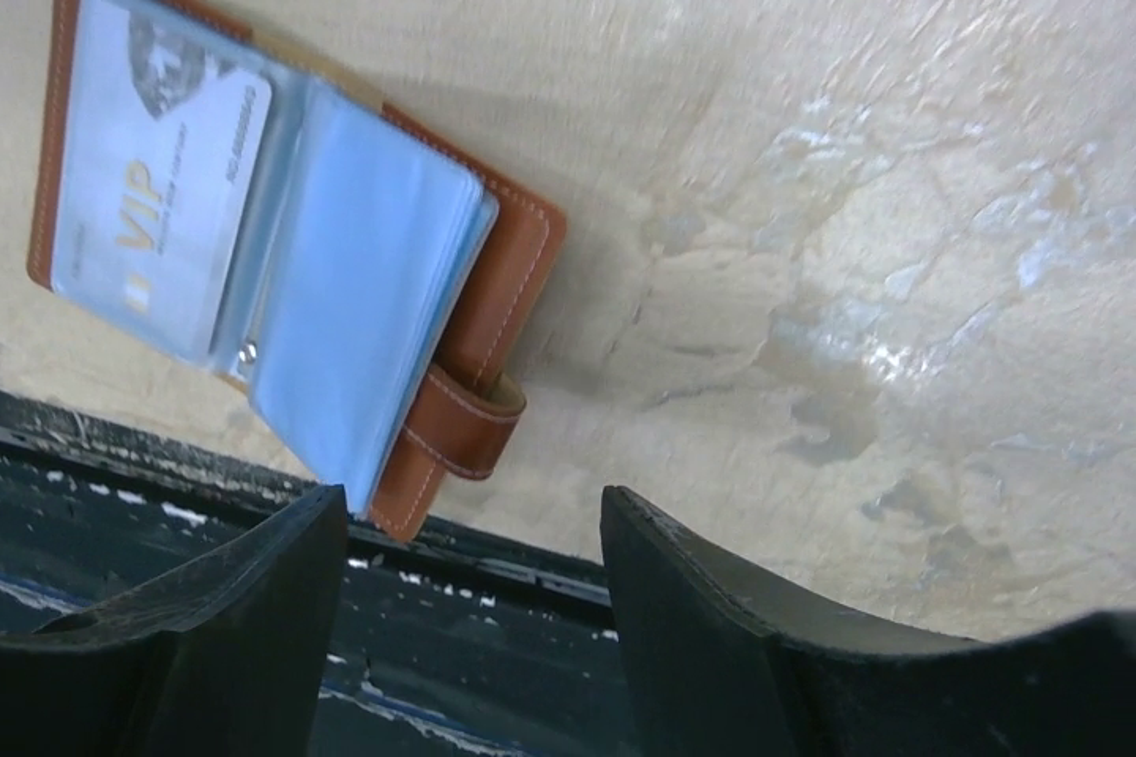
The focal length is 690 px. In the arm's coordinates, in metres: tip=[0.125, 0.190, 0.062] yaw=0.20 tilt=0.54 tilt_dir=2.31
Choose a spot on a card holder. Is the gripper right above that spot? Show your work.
Card holder: pixel (455, 417)
Going straight down, the gripper lands at: (496, 468)
Offset right in the picture: about -0.010 m
Offset up in the picture: about 0.013 m
Picture right, in the arm's axes = (cos(yaw), sin(yaw)) = (cos(0.20), sin(0.20)) = (0.980, 0.199)
Picture up, in the arm's axes = (-sin(yaw), cos(yaw)) = (-0.199, 0.980)
Move = offset right * picture right + offset up * picture up = -0.010 * (0.980, 0.199) + 0.013 * (-0.199, 0.980) = (-0.012, 0.011) m
New position = tip + move = (0.125, 0.190) + (-0.012, 0.011) = (0.113, 0.201) m
Distance to move = sqrt((-0.012)^2 + 0.011^2) = 0.016 m
Lined up (within 0.02 m)? 0.016 < 0.02, so yes
